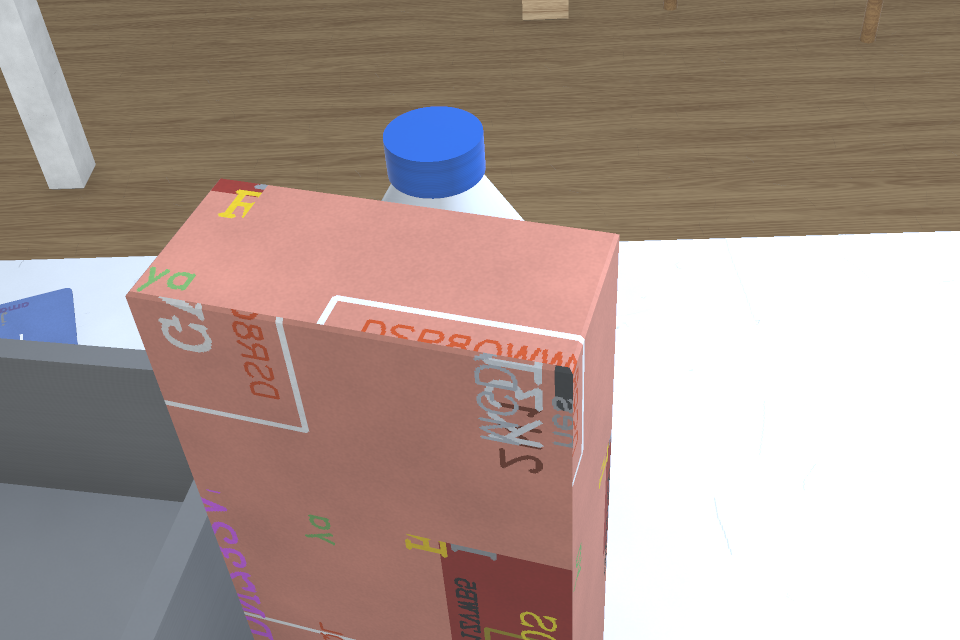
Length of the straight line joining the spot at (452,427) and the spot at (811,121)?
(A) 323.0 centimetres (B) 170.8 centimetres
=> (B) 170.8 centimetres
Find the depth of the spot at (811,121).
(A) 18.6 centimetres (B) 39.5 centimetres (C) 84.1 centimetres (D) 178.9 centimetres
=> (D) 178.9 centimetres
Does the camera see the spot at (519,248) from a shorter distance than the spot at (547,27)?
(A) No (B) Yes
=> (B) Yes
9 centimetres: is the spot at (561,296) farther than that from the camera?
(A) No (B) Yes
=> (B) Yes
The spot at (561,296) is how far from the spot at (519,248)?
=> 1.7 centimetres
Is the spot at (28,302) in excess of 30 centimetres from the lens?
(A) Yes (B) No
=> (A) Yes
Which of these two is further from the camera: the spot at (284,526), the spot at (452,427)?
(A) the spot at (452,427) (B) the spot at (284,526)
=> (B) the spot at (284,526)
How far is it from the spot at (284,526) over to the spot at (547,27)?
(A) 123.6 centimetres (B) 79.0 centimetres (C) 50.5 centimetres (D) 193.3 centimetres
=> (D) 193.3 centimetres
